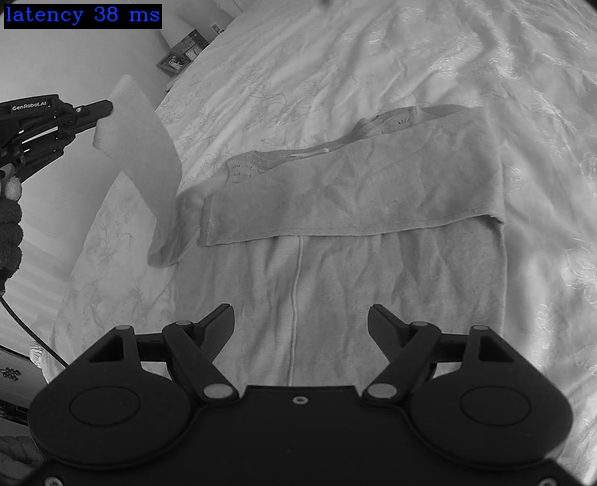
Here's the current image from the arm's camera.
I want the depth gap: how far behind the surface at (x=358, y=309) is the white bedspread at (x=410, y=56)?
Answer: The white bedspread at (x=410, y=56) is farther from the camera than the surface at (x=358, y=309) by 98 millimetres.
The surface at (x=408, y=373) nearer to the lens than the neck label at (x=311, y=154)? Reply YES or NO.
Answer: YES.
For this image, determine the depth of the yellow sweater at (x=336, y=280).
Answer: The range from the camera to the yellow sweater at (x=336, y=280) is 256 millimetres.
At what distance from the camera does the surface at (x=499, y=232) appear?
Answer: Along the camera's viewing axis, the surface at (x=499, y=232) is 193 millimetres out.
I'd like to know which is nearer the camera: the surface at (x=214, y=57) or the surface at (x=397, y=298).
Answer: The nearer to the camera, of the surface at (x=214, y=57) and the surface at (x=397, y=298), is the surface at (x=397, y=298).
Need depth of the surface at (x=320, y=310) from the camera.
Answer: The estimated depth of the surface at (x=320, y=310) from the camera is 252 millimetres.
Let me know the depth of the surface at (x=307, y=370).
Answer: From the viewpoint of this photo, the surface at (x=307, y=370) is 234 millimetres away.
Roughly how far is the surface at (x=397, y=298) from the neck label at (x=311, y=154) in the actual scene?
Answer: The neck label at (x=311, y=154) lies at a distance from the surface at (x=397, y=298) of about 216 millimetres.
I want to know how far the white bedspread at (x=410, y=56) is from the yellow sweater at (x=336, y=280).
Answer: In the real scene, the white bedspread at (x=410, y=56) and the yellow sweater at (x=336, y=280) are separated by 355 millimetres, point to point.
